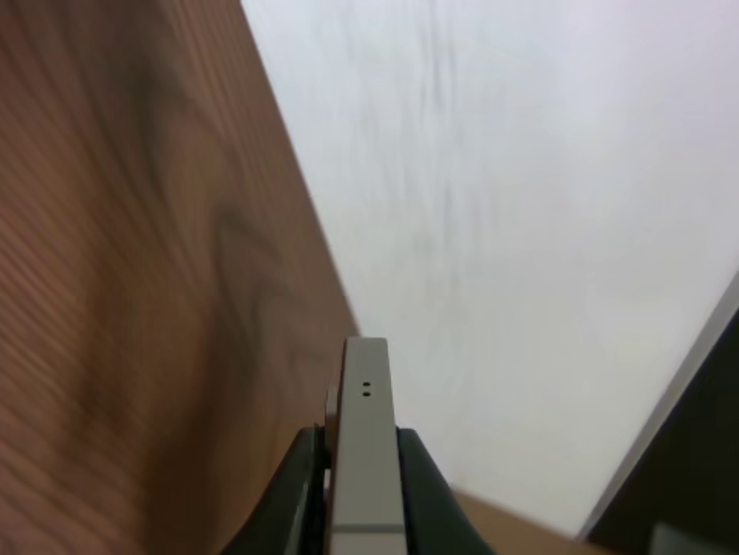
- the surface at x=353, y=321 distance from lens: 26.0 in
- Euclidean distance the surface at x=114, y=409 to the surface at x=598, y=113: 14.5 in
- farther target (the surface at x=525, y=307, the surface at x=598, y=113): the surface at x=525, y=307
